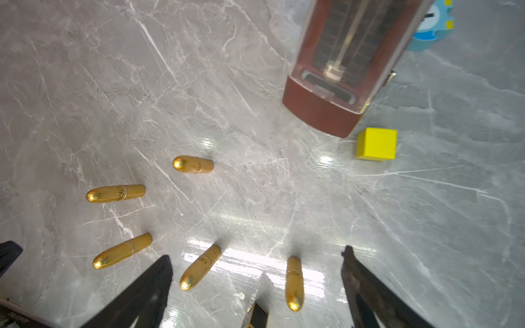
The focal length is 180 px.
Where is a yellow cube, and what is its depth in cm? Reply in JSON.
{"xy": [376, 143], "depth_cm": 19.3}
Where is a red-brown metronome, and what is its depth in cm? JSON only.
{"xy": [326, 113], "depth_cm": 19.0}
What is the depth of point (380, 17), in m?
0.100
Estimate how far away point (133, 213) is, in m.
0.280
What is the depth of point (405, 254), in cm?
20.8
